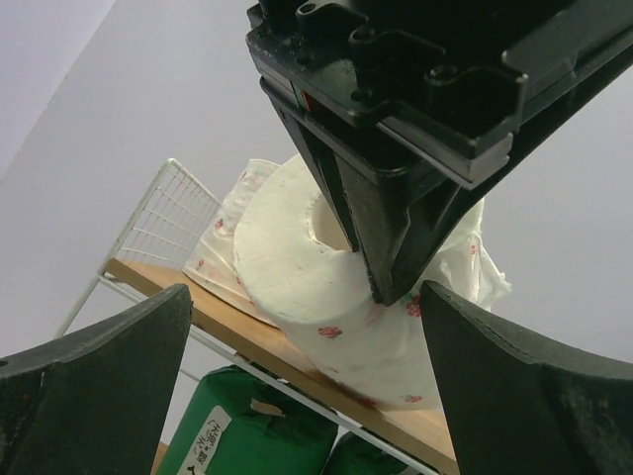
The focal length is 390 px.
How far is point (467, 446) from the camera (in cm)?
10.1
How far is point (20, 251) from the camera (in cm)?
62.9
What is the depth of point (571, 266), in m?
0.661
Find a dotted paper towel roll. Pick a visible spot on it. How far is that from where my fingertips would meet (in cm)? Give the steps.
Where the fingertips would meet: pixel (303, 291), depth ≈ 14.9 cm
Dotted paper towel roll: pixel (300, 272), depth ≈ 15.9 cm
Forward = object depth − fingertip depth = 15.9 − 14.9 = 1.0 cm
Right of the fingertips ≈ -0.2 cm
Down from the fingertips ≈ -0.6 cm
Total distance = √(forward² + right² + down²) = √(1.0² + (-0.2)² + (-0.6)²) = 1.2 cm
